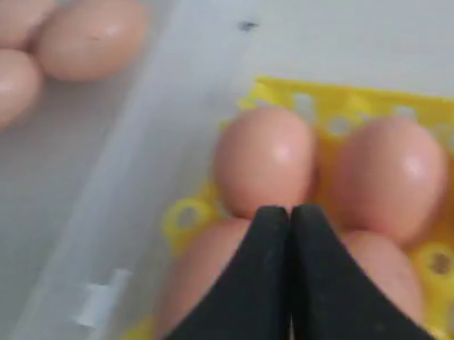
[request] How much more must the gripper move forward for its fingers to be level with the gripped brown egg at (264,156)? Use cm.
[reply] ~7.8 cm
